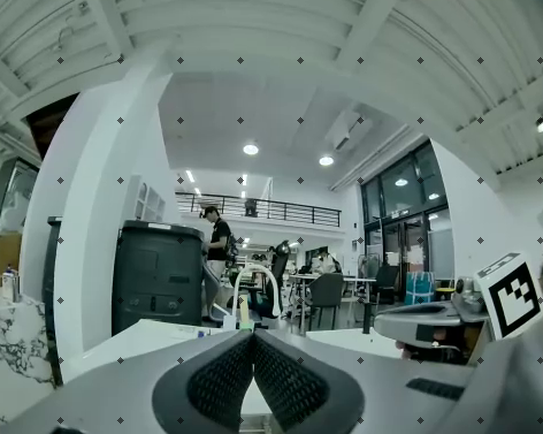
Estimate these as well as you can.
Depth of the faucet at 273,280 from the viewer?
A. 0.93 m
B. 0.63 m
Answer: B
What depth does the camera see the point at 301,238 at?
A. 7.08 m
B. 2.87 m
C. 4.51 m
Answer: A
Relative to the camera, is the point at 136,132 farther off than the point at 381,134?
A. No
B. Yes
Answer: A
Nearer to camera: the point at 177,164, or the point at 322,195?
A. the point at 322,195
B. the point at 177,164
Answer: B
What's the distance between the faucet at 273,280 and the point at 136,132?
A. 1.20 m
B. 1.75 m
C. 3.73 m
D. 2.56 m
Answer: A
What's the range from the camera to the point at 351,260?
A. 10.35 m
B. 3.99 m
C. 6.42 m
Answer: C
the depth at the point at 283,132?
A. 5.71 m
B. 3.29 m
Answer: A
